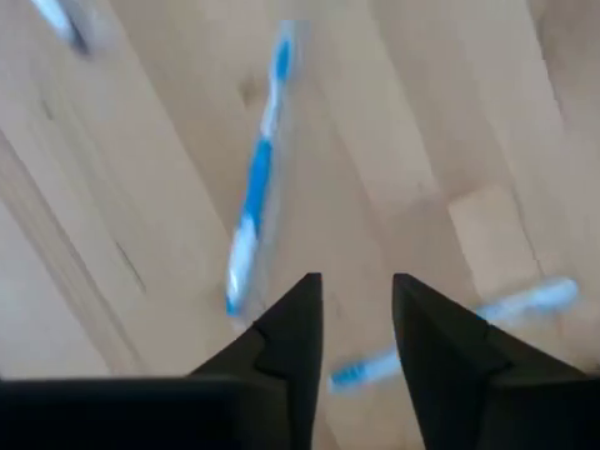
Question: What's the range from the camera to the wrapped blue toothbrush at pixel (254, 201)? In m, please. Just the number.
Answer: 0.261

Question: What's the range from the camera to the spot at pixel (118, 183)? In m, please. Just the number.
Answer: 0.264

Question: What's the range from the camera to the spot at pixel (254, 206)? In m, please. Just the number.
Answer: 0.262

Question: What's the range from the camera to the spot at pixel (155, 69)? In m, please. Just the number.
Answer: 0.250

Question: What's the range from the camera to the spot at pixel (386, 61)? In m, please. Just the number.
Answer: 0.251

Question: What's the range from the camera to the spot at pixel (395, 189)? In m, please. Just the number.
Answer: 0.268

